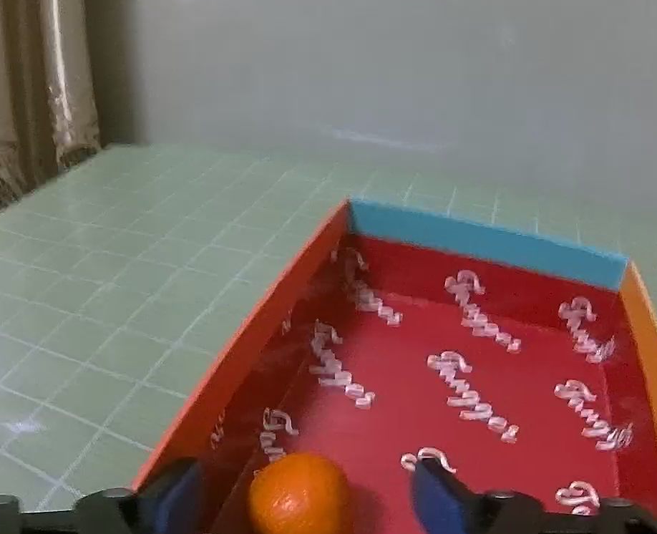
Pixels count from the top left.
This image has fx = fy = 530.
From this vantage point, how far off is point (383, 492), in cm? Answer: Close to 19.2 cm.
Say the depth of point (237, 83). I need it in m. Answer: Approximately 0.558 m.
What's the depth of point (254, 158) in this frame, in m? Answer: 0.531 m from the camera.
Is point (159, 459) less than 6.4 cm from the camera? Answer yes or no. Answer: No
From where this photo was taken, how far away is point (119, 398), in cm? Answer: 22.9 cm.
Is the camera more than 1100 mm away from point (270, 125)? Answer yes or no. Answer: No
